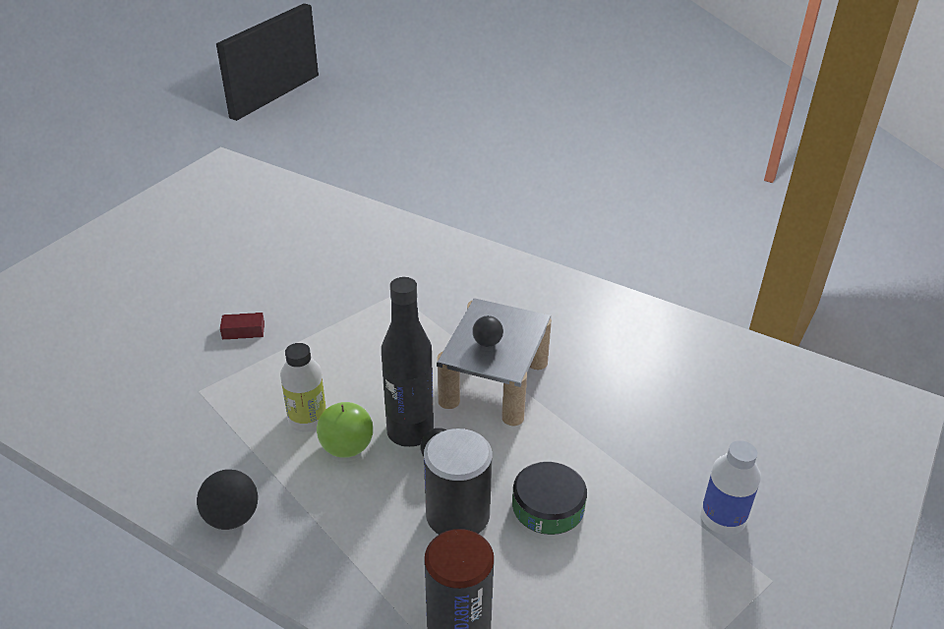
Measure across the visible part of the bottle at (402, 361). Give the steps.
True size: about 5.7 cm
Edge pixels: (381, 363), (430, 360)
Apparent size = sqrt((430 - 381)^2 + (363 - 360)^2) = 49 px
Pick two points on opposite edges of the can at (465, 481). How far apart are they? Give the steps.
True size: about 7.1 cm
Edge pixels: (425, 481), (491, 481)
Apparent size = 491 - 425 = 66 px
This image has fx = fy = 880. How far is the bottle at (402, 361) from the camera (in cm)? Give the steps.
Distance = focal length * true size / apparent size = 880 * 5.7 / 49 = 102.4 cm
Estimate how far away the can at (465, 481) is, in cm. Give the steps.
Distance = focal length * true size / apparent size = 880 * 7.1 / 66 = 94.7 cm
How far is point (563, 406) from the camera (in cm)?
115.6
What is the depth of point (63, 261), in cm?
139.6
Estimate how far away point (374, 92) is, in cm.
365.4
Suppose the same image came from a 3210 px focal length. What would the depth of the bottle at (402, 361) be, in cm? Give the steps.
Distance = focal length * true size / apparent size = 3210 * 5.7 / 49 = 373.4 cm
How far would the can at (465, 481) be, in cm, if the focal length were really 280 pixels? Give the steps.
Distance = focal length * true size / apparent size = 280 * 7.1 / 66 = 30.1 cm
